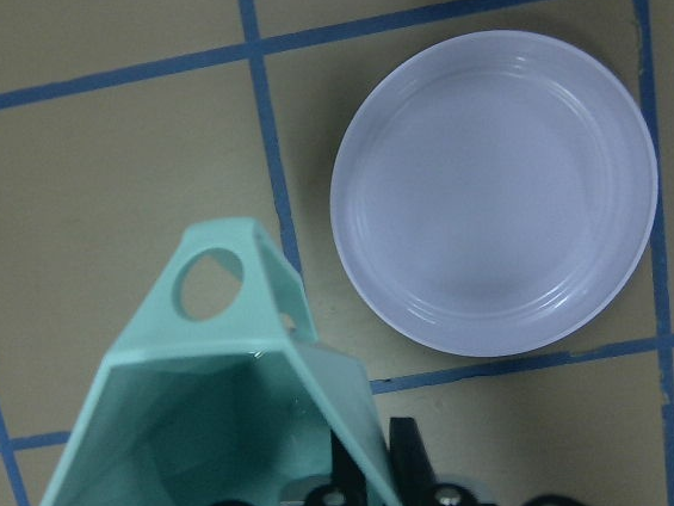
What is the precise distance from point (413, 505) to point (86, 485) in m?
0.085

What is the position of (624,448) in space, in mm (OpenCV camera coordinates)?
(207, 140, 399)

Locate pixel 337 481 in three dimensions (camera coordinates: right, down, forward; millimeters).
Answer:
(0, 50, 121)

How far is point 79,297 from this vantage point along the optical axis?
0.388 meters

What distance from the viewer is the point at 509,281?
1.222ft

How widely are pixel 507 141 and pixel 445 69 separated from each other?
0.061 m

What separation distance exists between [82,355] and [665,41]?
0.441 metres

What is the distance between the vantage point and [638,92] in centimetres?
35.1

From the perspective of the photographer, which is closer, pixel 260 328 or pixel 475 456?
pixel 260 328

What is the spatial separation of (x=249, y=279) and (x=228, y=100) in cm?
24.3

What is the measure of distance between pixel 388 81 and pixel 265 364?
0.631 feet

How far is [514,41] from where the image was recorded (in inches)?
12.90

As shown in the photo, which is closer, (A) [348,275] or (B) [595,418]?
(A) [348,275]

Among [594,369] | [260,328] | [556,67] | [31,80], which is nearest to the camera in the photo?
[260,328]

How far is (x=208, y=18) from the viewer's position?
35.0 centimetres

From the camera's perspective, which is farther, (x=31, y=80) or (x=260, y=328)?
(x=31, y=80)

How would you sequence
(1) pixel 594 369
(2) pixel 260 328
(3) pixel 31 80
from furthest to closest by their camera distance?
(1) pixel 594 369 > (3) pixel 31 80 > (2) pixel 260 328

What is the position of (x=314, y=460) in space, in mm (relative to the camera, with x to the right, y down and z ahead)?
(-9, 84, 225)

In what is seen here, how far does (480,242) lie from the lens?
1.209ft

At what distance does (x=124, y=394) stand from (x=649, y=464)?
0.398 m

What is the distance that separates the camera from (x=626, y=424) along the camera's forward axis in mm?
395

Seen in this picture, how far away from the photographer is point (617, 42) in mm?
346

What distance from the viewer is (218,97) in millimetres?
359
